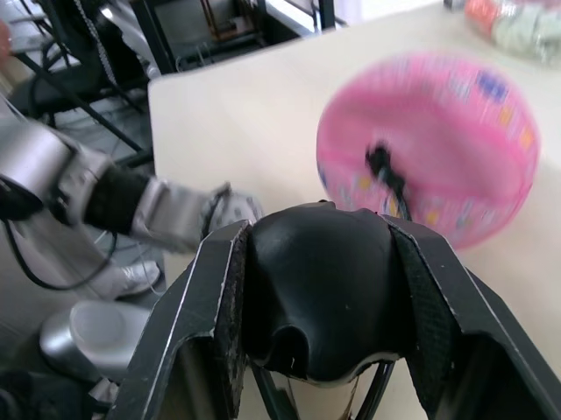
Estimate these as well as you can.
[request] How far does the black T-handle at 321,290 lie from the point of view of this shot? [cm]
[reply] 7 cm
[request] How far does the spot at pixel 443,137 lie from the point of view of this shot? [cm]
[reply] 24 cm
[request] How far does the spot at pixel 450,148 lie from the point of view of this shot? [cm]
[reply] 24 cm
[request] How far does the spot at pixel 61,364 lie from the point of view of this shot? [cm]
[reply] 40 cm
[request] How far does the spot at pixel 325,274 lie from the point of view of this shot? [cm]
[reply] 7 cm
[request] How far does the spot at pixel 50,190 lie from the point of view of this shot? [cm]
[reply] 28 cm
